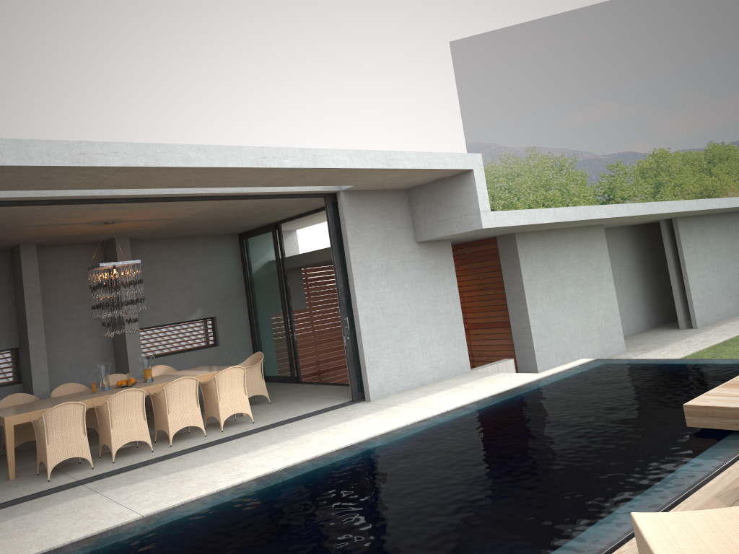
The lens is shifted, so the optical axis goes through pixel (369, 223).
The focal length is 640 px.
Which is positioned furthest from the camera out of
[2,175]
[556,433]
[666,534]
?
[556,433]

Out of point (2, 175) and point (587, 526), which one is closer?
point (587, 526)

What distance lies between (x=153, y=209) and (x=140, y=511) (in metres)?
4.49

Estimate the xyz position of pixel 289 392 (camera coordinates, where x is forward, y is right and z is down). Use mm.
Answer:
(11559, -1445, 3070)

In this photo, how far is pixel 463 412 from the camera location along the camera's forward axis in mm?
8045

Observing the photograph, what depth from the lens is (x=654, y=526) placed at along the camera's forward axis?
340 centimetres

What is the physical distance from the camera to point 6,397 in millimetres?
9646

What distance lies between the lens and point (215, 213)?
10.5m

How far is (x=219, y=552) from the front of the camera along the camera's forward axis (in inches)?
183

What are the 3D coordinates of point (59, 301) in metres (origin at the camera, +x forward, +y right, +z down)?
(11.59, -5.64, 1.41)

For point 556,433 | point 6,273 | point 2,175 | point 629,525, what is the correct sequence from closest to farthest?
point 629,525 → point 2,175 → point 556,433 → point 6,273

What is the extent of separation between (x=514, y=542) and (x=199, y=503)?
311cm

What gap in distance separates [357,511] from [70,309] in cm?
854

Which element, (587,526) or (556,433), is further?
(556,433)

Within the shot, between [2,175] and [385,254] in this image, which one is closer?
[2,175]

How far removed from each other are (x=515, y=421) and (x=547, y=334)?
5.78 metres

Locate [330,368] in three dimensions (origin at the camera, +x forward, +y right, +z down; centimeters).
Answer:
(1559, -96, 356)

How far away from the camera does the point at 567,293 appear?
13.4 meters

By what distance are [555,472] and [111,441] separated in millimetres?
5492

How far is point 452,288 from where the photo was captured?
11186mm

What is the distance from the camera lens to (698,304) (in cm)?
1706

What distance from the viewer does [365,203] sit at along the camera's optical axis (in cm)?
1024

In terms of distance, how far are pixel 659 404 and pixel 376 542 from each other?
4.13m
